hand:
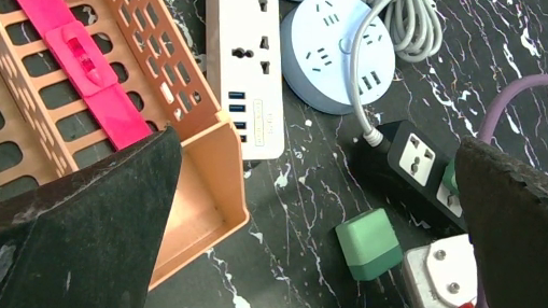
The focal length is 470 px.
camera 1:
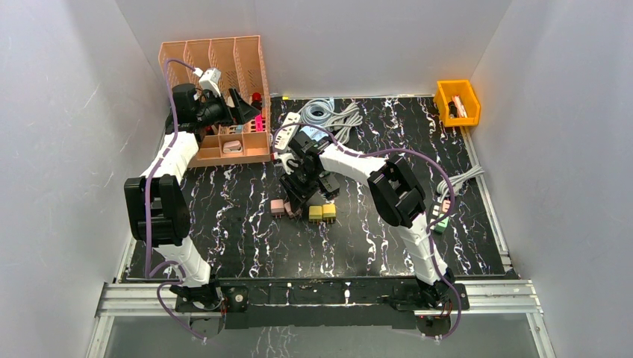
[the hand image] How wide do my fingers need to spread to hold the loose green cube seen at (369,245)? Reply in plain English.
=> In reality, the loose green cube seen at (369,245) is 4.5 centimeters wide.
